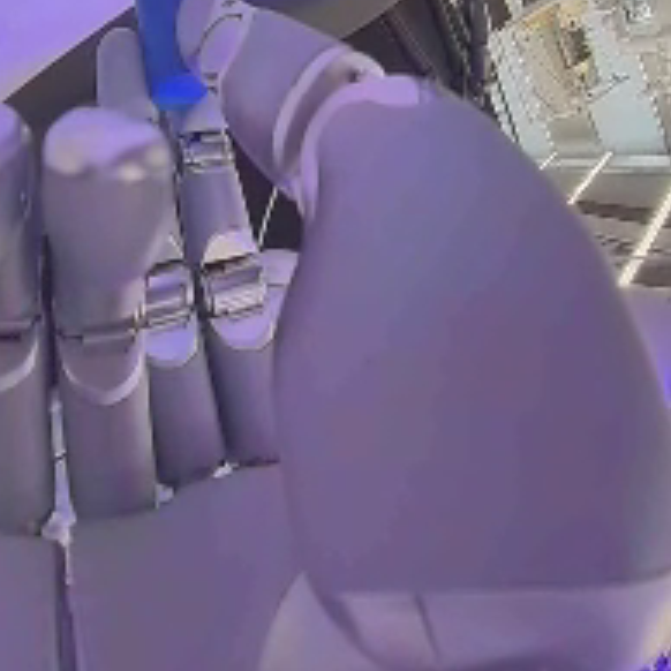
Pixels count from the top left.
Please compare the surface at (77, 29) and the surface at (631, 22) and say which is nearer to the camera. surface at (77, 29)
Would you say the surface at (510, 19) sits under 420 centimetres away from the camera? yes
distance from camera to the surface at (53, 39)? Give it in cm. 17.4
Check: the surface at (416, 1) nearer than 30 centimetres to camera? no
Checking: how far is the surface at (5, 88) from my camera right now? Give it in cm. 18.3
How far is the surface at (416, 1) from the surface at (631, 22)? Give it in cm. 310.8
